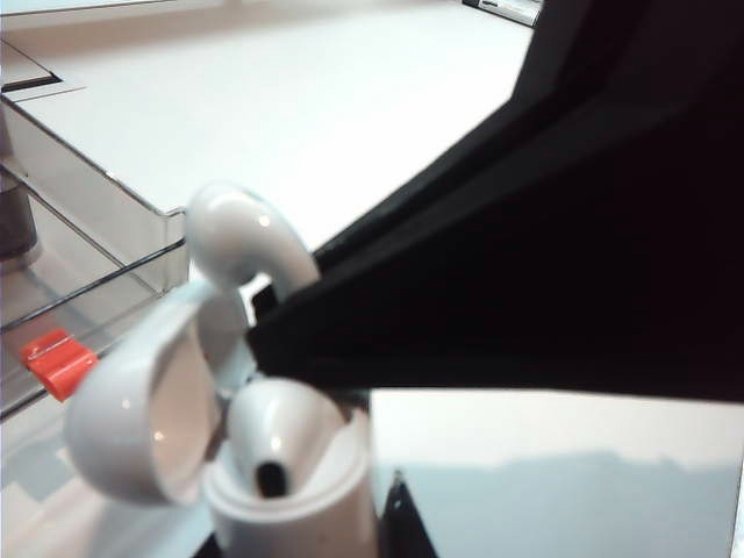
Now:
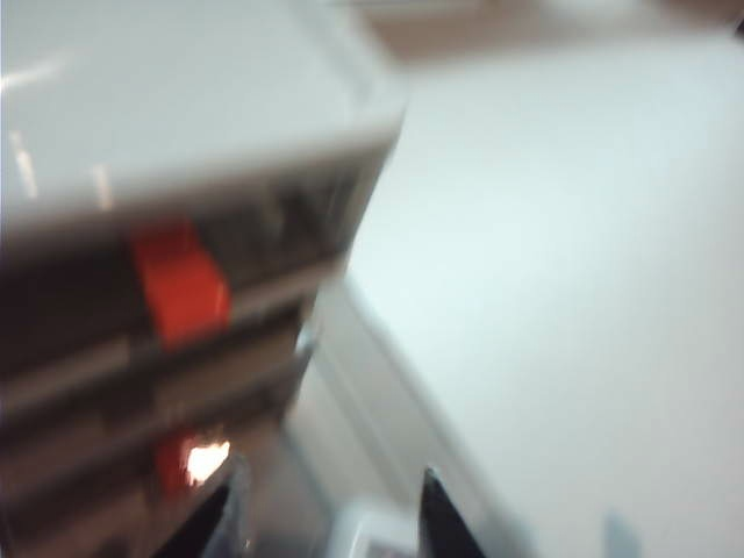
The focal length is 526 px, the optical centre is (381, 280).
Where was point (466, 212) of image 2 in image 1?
[205, 132]
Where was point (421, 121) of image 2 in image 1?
[161, 77]
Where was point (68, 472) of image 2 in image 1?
out of view
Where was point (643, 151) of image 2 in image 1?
[371, 82]
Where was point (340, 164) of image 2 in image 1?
out of view
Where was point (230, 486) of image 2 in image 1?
on the gripper
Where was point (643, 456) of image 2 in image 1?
hidden
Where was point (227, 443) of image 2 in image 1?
out of view
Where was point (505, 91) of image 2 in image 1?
[243, 52]
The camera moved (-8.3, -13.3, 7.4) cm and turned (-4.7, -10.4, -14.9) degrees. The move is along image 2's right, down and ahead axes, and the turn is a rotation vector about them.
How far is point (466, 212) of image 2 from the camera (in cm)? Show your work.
In image 1: (205, 132)
Lens distortion: small
With the camera's turn undone = (205, 132) rotated by (4.7, 10.4, 14.9) degrees = (350, 63)
Parallax in y = 63 - 212 = -149 px
Pixels from centre = 63 - 280 = -217 px
Depth = (focal length * move down - pixels from centre * move ahead) / parallax = (526 * (-13.3) - (-217) * 7.4) / (-149) = (-6995.8 - (-1605.8)) / (-149) = -5390 / (-149) = 36.2 cm
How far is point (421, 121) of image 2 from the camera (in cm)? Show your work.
In image 1: (161, 77)
Lens distortion: small
With the camera's turn undone = (161, 77) rotated by (4.7, 10.4, 14.9) degrees = (322, -1)
Parallax in y = -1 - 121 = -122 px
Pixels from centre = -1 - 280 = -281 px
Depth = (focal length * move down - pixels from centre * move ahead) / parallax = (526 * (-13.3) - (-281) * 7.4) / (-122) = (-6995.8 - (-2079.4)) / (-122) = -4916.4 / (-122) = 40.3 cm
